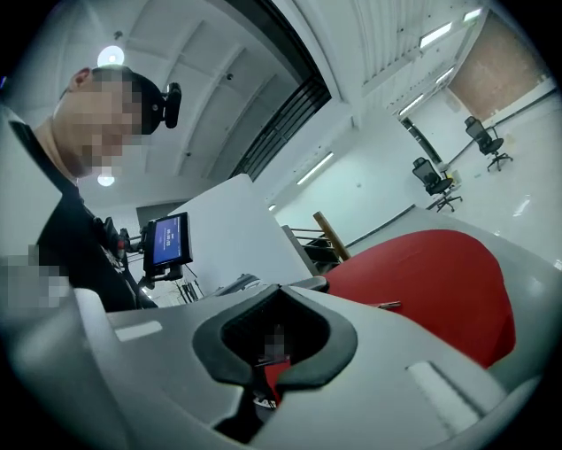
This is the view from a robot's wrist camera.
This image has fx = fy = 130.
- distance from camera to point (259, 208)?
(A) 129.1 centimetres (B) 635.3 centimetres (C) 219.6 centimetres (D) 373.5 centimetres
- A
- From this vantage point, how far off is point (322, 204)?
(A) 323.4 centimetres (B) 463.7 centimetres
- A
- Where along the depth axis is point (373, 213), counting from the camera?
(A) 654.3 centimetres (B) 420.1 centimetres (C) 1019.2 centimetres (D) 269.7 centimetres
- D
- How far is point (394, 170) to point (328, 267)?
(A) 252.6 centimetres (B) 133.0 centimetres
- A
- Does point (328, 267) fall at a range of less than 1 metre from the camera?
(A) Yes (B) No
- B
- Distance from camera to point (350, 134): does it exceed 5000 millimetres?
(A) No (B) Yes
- A
